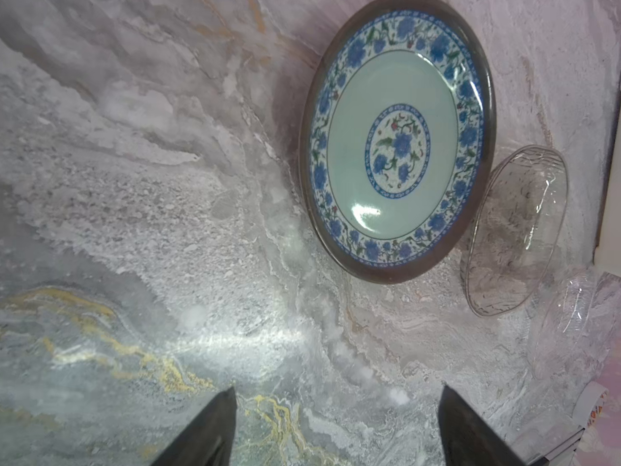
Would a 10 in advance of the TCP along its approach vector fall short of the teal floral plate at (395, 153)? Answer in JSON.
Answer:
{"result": false}
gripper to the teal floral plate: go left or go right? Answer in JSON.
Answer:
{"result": "right"}
